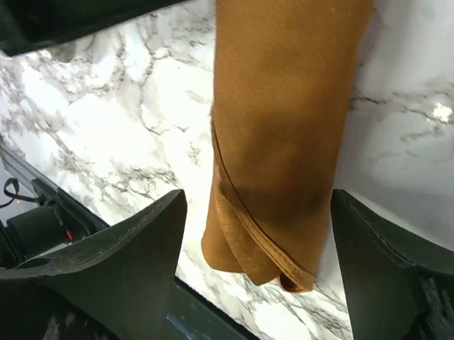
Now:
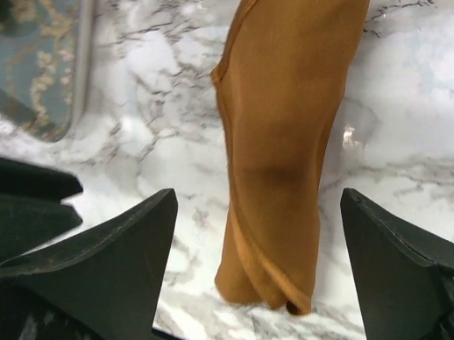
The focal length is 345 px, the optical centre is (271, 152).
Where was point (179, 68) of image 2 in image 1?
out of view
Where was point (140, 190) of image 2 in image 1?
[144, 120]
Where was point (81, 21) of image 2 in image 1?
out of view
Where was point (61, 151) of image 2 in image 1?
[84, 76]
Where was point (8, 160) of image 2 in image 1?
moved
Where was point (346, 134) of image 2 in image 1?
hidden
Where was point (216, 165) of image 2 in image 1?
[205, 92]
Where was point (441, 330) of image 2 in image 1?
on the gripper
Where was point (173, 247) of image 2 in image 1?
[173, 185]
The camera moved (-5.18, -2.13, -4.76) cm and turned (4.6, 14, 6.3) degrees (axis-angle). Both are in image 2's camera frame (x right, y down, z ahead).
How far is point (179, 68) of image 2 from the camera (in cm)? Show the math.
In image 1: out of view, so can't triangulate
Estimated depth ≈ 22.2 cm
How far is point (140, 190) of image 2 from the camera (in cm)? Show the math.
In image 1: (144, 120)
Lens distortion: small
With the camera's turn undone = (144, 120) rotated by (-4.6, -14, -6.3) degrees = (35, 166)
Parallax in x = 35 - 140 = -105 px
Pixels from centre = 35 - 271 = -236 px
Depth = (focal length * move right - pixels from centre * move ahead) / parallax = (345 * (-5.18) - (-236) * (-4.76)) / (-105) = (-1787.1 - 1123.36) / (-105) = -2910.46 / (-105) = 27.7 cm
